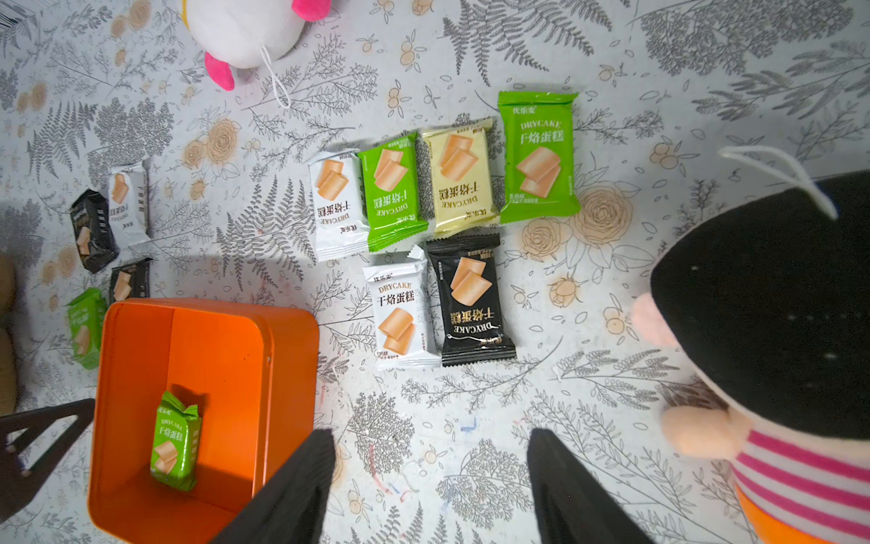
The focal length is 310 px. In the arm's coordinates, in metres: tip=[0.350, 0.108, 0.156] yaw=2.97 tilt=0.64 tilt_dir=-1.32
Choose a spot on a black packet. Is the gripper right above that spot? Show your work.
Black packet: at (476, 337)
Where the gripper would land: (486, 366)
Gap right in the picture ≈ -0.005 m
Gap up in the picture ≈ 0.022 m
Picture right, in the arm's axes = (cos(yaw), sin(yaw)) = (cos(2.97), sin(2.97)) = (-0.985, 0.171)
Picture up, in the arm's axes = (-sin(yaw), cos(yaw)) = (-0.171, -0.985)
Move = gap right × picture right + gap up × picture up = -0.005 × (-0.985, 0.171) + 0.022 × (-0.171, -0.985) = (0.001, -0.023) m
Goal = tip + move = (0.350, 0.108) + (0.001, -0.023) = (0.351, 0.085) m
Length of the move = √(0.001² + (-0.023)²) = 0.023 m
Lined up (within 0.02 m)? 0.023 ≥ 0.02, so no
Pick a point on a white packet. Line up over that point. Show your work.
White packet: at (403, 335)
Where the gripper would land: (486, 366)
Gap right in the picture ≈ -0.060 m
Gap up in the picture ≈ 0.021 m
Picture right, in the arm's axes = (cos(yaw), sin(yaw)) = (cos(2.97), sin(2.97)) = (-0.985, 0.171)
Picture up, in the arm's axes = (-sin(yaw), cos(yaw)) = (-0.171, -0.985)
Move = gap right × picture right + gap up × picture up = -0.060 × (-0.985, 0.171) + 0.021 × (-0.171, -0.985) = (0.056, -0.031) m
Goal = tip + move = (0.350, 0.108) + (0.056, -0.031) = (0.406, 0.077) m
Length of the move = √(0.056² + (-0.031)²) = 0.064 m
Lined up already (within 0.02 m)? 0.064 ≥ 0.02, so no
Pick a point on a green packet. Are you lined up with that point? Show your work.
Green packet: at (536, 114)
Where the gripper would land: (486, 366)
Gap right in the picture ≈ 0.040 m
Gap up in the picture ≈ 0.164 m
Picture right, in the arm's axes = (cos(yaw), sin(yaw)) = (cos(2.97), sin(2.97)) = (-0.985, 0.171)
Picture up, in the arm's axes = (-sin(yaw), cos(yaw)) = (-0.171, -0.985)
Move = gap right × picture right + gap up × picture up = 0.040 × (-0.985, 0.171) + 0.164 × (-0.171, -0.985) = (-0.067, -0.155) m
Goal = tip + move = (0.350, 0.108) + (-0.067, -0.155) = (0.283, -0.047) m
Length of the move = √((-0.067)² + (-0.155)²) = 0.169 m
Lined up (within 0.02 m)? 0.169 ≥ 0.02, so no
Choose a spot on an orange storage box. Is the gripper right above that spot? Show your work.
Orange storage box: at (231, 356)
Where the gripper would land: (486, 366)
Gap right in the picture ≈ -0.246 m
Gap up in the picture ≈ -0.004 m
Picture right, in the arm's axes = (cos(yaw), sin(yaw)) = (cos(2.97), sin(2.97)) = (-0.985, 0.171)
Picture up, in the arm's axes = (-sin(yaw), cos(yaw)) = (-0.171, -0.985)
Move = gap right × picture right + gap up × picture up = -0.246 × (-0.985, 0.171) + (-0.004) × (-0.171, -0.985) = (0.243, -0.038) m
Goal = tip + move = (0.350, 0.108) + (0.243, -0.038) = (0.593, 0.070) m
Length of the move = √(0.243² + (-0.038)²) = 0.246 m
Lined up (within 0.02 m)? 0.246 ≥ 0.02, so no
